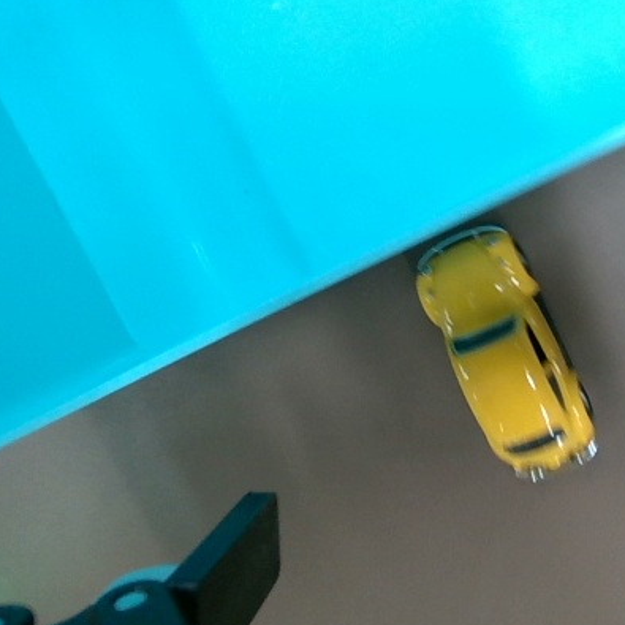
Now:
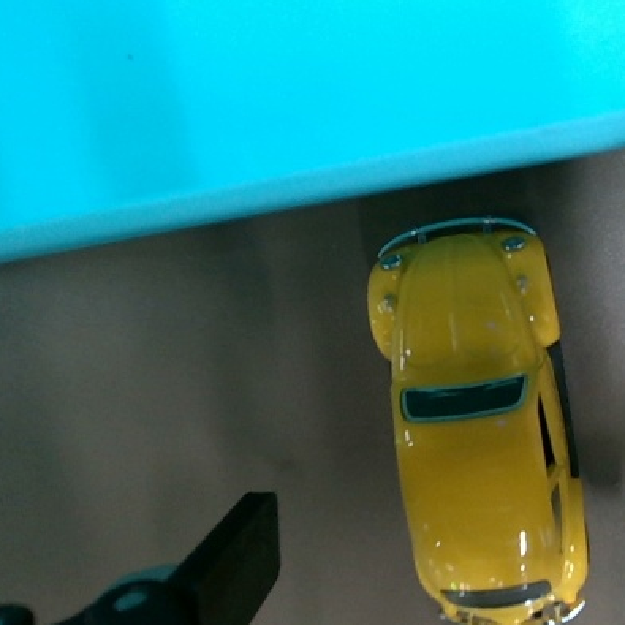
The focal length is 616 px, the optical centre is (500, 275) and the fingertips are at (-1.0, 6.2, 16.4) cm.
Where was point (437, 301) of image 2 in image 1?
[457, 286]
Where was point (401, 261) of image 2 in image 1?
[431, 268]
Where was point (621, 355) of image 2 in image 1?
[581, 288]
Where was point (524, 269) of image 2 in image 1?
[501, 254]
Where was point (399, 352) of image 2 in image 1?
[445, 322]
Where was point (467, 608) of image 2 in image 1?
[524, 457]
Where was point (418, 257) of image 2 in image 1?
[440, 263]
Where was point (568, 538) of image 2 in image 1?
[569, 401]
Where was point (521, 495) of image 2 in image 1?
[530, 382]
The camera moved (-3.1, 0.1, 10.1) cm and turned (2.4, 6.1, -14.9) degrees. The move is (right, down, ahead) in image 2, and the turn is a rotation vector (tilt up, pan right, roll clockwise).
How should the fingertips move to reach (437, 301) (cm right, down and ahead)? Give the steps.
In image 1: (457, 286)
Lens distortion: small
Without the rotation = (457, 286) rotated by (-2.4, -6.1, 14.9) degrees = (386, 292)
Parallax in x = 386 - 437 = -51 px
Pixels from centre = 386 - 500 = -114 px
Depth = (focal length * move right - pixels from centre * move ahead) / parallax = (616 * (-3.1) - (-114) * 10.1) / (-51) = (-1909.6 - (-1151.4)) / (-51) = -758.2 / (-51) = 14.9 cm
Right of the camera = (x - centre x) * depth / focal length = (437 - 500) * 14.9 / 616 = -1.5 cm
Down from the camera = (y - centre y) * depth / focal length = (301 - 275) * 14.9 / 616 = 0.6 cm
Offset = (right, down, depth) - fingertips = (-1.5, 0.6, 14.9) - (-1.0, 6.2, 16.4) = (-0.5, -5.6, -1.5) cm
Is that point where the fingertips would close? no
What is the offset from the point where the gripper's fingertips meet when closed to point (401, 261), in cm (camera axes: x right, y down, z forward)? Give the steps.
In image 1: (431, 268)
Lens distortion: small
Without the rotation = (431, 268) rotated by (-2.4, -6.1, 14.9) degrees = (365, 267)
Parallax in x = 365 - 401 = -36 px
Pixels from centre = 365 - 500 = -135 px
Depth = (focal length * move right - pixels from centre * move ahead) / parallax = (616 * (-3.1) - (-135) * 10.1) / (-36) = (-1909.6 - (-1363.5)) / (-36) = -546.1 / (-36) = 15.2 cm
Right of the camera = (x - centre x) * depth / focal length = (401 - 500) * 15.2 / 616 = -2.4 cm
Down from the camera = (y - centre y) * depth / focal length = (261 - 275) * 15.2 / 616 = -0.3 cm
Offset = (right, down, depth) - fingertips = (-2.4, -0.3, 15.2) - (-1.0, 6.2, 16.4) = (-1.4, -6.5, -1.2) cm
Is that point where the fingertips would close? no
